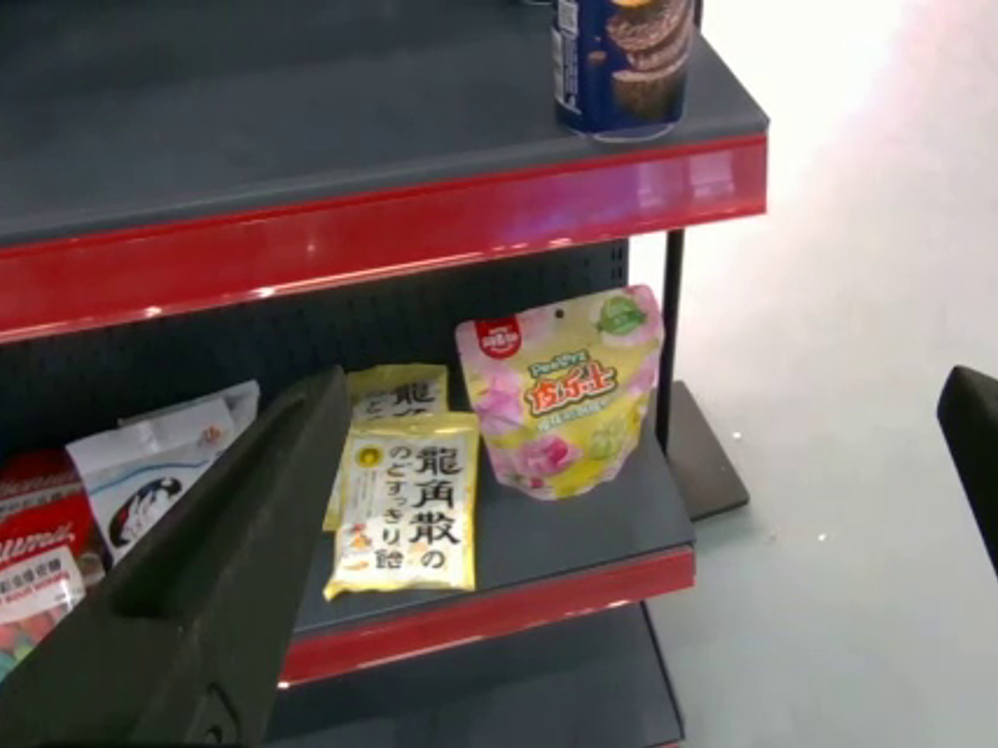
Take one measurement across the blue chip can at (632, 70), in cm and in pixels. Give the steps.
Actual span ≈ 6.3 cm
Edges: (555, 70), (685, 70)
Apparent span = 685 - 555 = 130 px
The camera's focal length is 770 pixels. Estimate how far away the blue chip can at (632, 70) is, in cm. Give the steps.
Distance from the camera = focal length * actual span / apparent span = 770 * 6.3 / 130 = 37.3 cm
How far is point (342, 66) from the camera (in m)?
0.444
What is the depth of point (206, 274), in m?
0.357
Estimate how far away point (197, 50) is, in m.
0.463
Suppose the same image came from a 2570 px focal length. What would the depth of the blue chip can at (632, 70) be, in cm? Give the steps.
Distance from the camera = focal length * actual span / apparent span = 2570 * 6.3 / 130 = 124.5 cm
